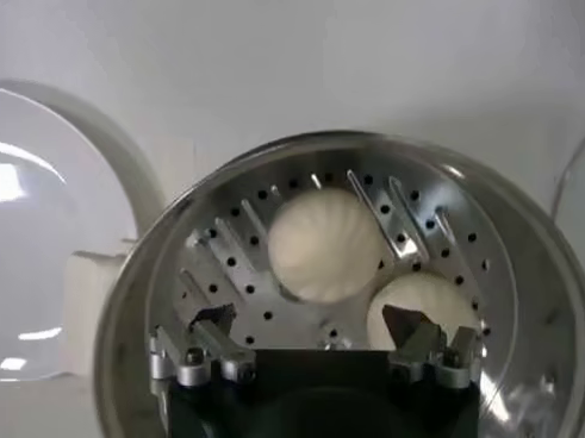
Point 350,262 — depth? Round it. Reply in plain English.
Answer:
Looking through the camera, point 350,262 is about 0.24 m away.
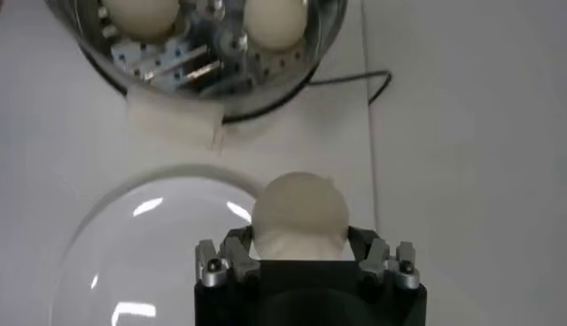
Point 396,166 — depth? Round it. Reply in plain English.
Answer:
Looking through the camera, point 396,166 is about 0.52 m away.
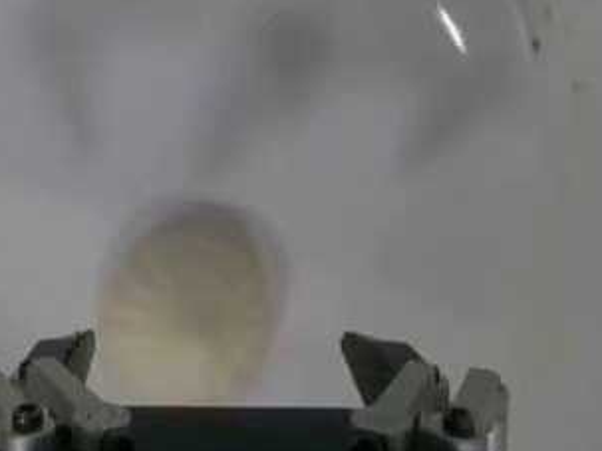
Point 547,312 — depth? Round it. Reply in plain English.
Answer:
Looking through the camera, point 547,312 is about 0.37 m away.
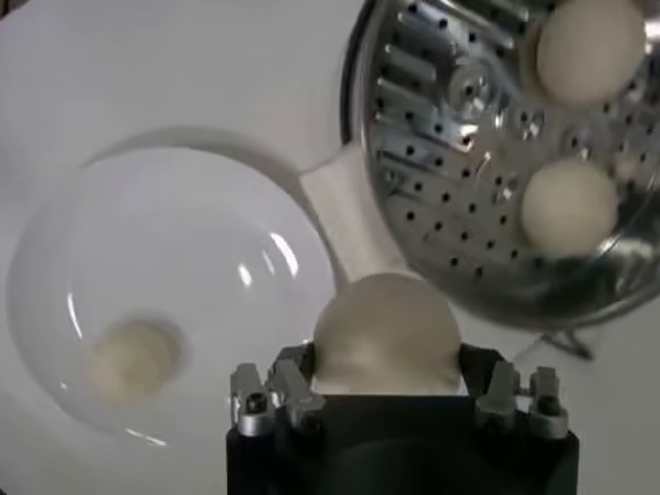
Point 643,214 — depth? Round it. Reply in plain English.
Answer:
Looking through the camera, point 643,214 is about 0.35 m away.
